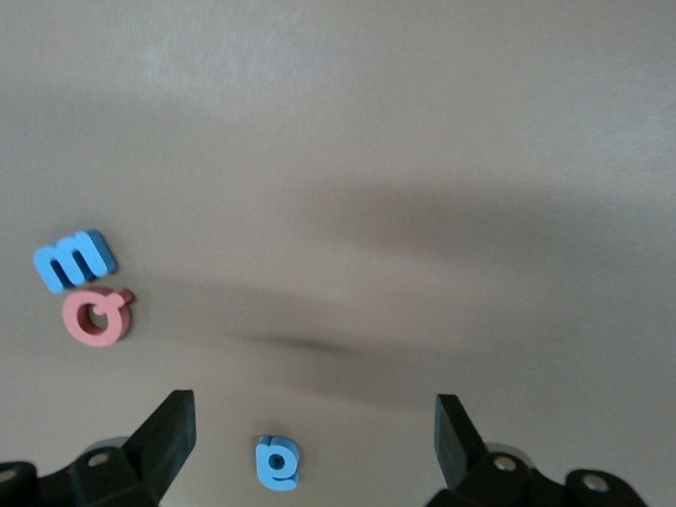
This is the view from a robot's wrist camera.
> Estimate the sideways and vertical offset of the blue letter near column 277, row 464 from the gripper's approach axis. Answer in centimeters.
2.7 cm to the left, then 6.5 cm down
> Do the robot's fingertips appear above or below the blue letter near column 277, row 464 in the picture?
above
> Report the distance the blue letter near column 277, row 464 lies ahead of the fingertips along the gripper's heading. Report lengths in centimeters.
about 6.9 cm
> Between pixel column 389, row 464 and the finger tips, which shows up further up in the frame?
the finger tips
